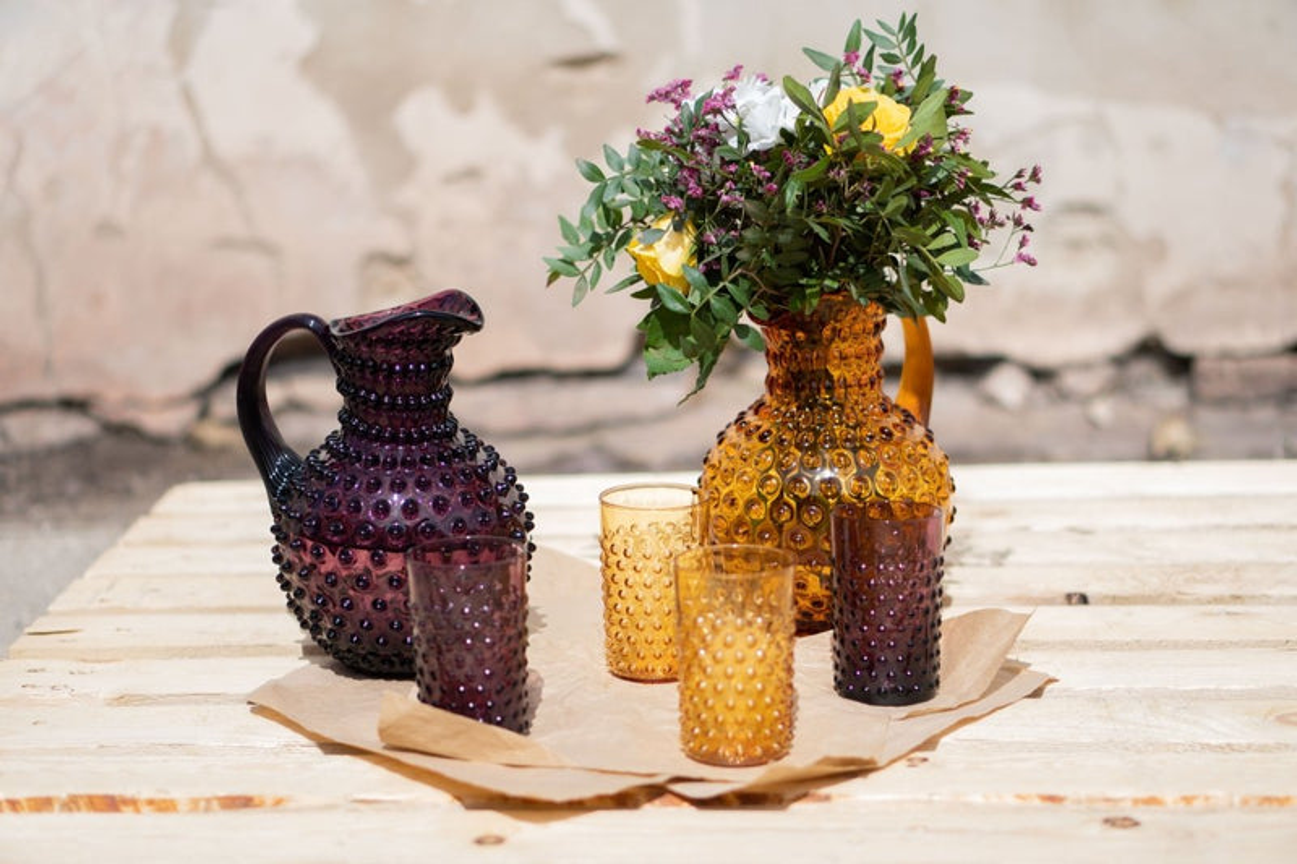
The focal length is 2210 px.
Q1. How far is the flower bouquet located at (798,200) located from the amber hobnail tumbler located at (736,654) in metres?
A1. Just about 0.31 meters.

Q2. Guess how far the crumpled paper sheet is from the lens. Report lengths in metres.
A2. About 1.29 meters.

Q3. Is it more than 3 meters from the camera to pixel (660,336)?
A3. nope

Q4. What's the range from the camera to the amber hobnail tumbler located at (736,654) in metres?
A4. That's 1.21 meters.

Q5. Estimate the true distance between the crumpled paper sheet located at (637,717) and the amber hobnail vase located at (822,441). Report lengths in metres.
A5. About 0.24 meters.

Q6. I need to know: is the amber hobnail vase over 0.6 meters from the camera?
A6. yep

